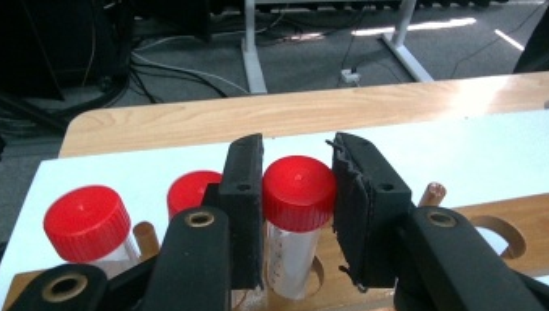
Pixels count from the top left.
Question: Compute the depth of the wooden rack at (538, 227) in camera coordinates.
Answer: 15.8 cm

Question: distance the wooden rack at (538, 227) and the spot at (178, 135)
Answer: 29.0 cm

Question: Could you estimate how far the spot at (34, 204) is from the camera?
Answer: 25.7 cm

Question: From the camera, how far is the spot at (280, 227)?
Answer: 9.0 cm

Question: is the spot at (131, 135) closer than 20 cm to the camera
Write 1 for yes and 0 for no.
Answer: 0

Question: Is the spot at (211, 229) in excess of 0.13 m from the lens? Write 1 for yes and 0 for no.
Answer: 0

